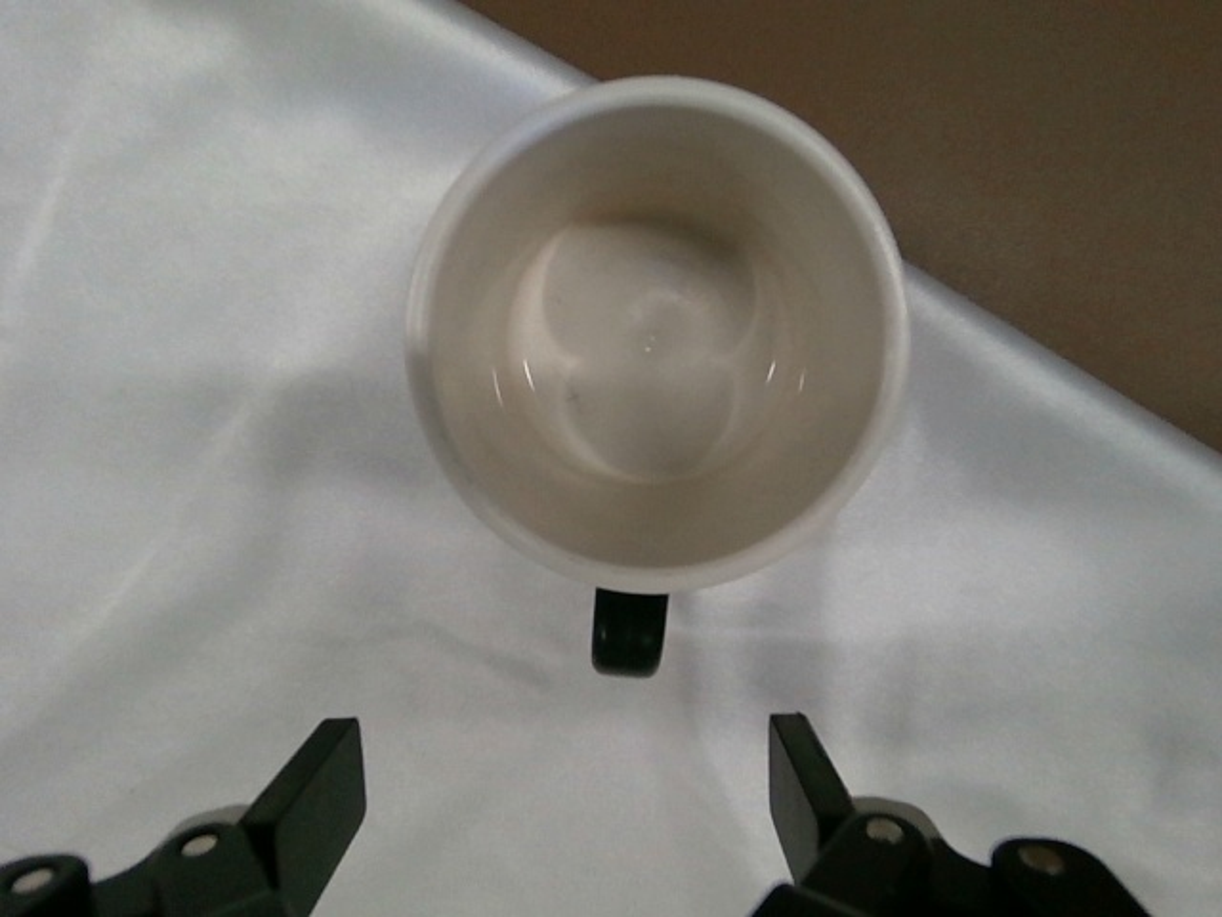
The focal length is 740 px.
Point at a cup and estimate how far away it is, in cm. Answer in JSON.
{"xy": [659, 316], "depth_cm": 21.5}
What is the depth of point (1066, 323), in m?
0.214
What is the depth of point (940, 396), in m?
0.215
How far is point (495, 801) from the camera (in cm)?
24.0
